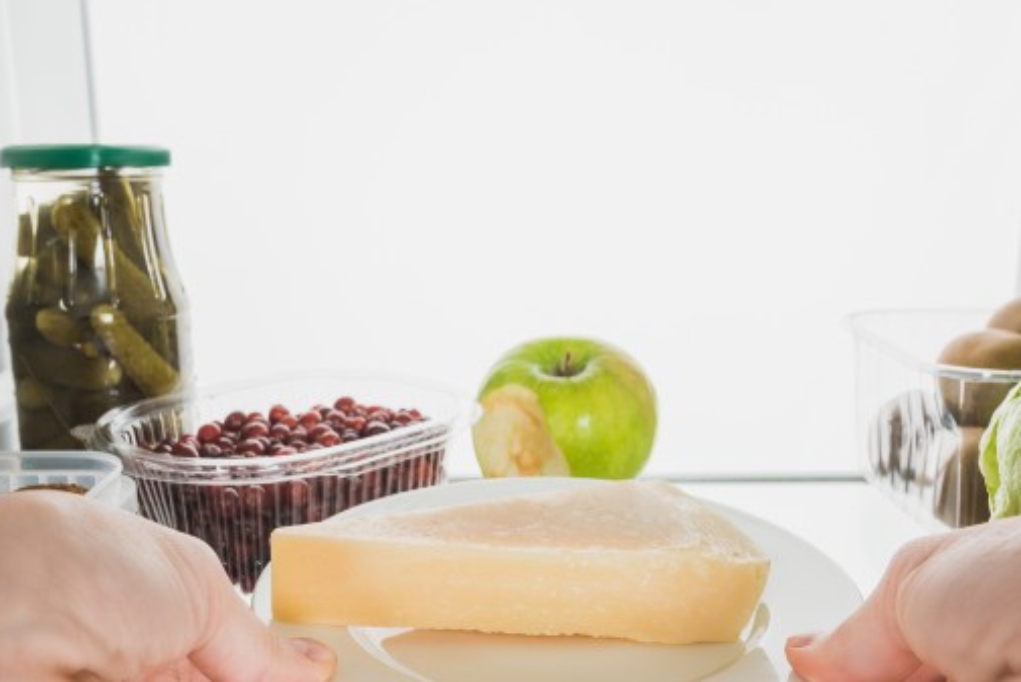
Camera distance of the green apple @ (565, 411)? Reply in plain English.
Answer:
Roughly 69.6 centimeters.
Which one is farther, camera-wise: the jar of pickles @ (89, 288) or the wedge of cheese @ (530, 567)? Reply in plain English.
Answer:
The jar of pickles is the farther one.
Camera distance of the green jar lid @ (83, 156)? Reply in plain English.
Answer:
Roughly 59.4 centimeters.
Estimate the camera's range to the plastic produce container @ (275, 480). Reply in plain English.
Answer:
Somewhere near 56.2 centimeters.
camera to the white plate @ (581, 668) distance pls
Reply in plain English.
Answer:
That's 46.4 centimeters.
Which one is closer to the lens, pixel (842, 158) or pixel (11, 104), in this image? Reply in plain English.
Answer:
Pixel (11, 104) is nearer the lens.
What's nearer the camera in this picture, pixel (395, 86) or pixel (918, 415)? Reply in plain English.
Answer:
Going with pixel (918, 415).
